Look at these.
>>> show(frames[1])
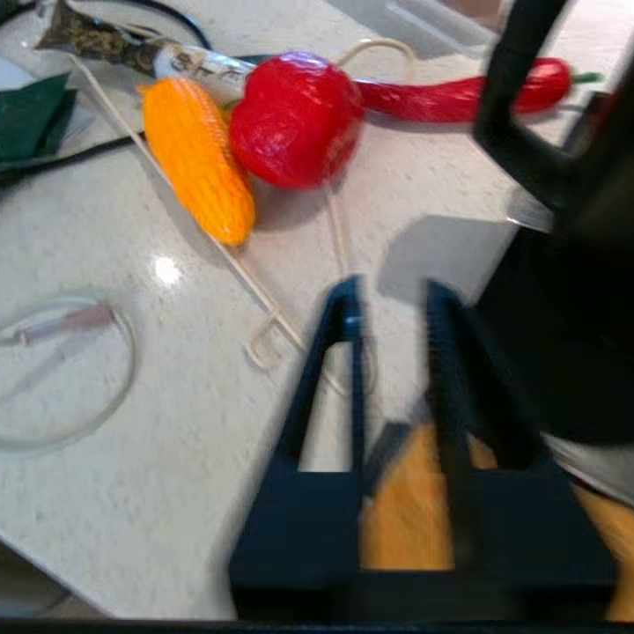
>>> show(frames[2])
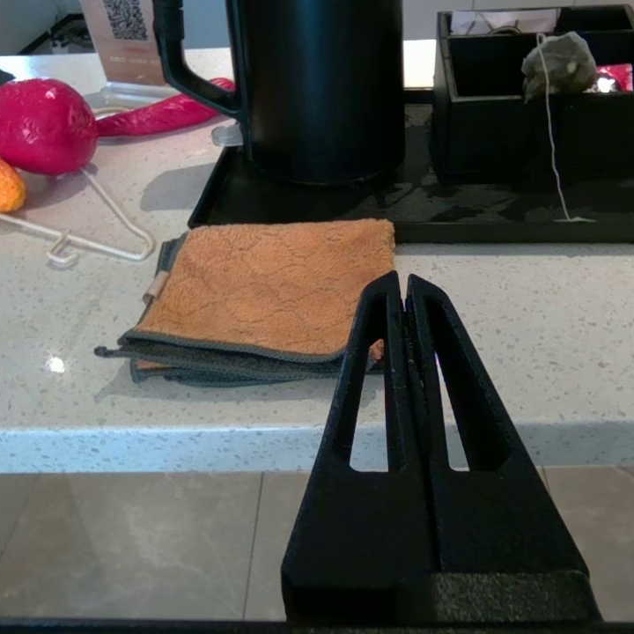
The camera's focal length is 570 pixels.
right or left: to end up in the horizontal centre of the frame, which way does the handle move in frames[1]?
left
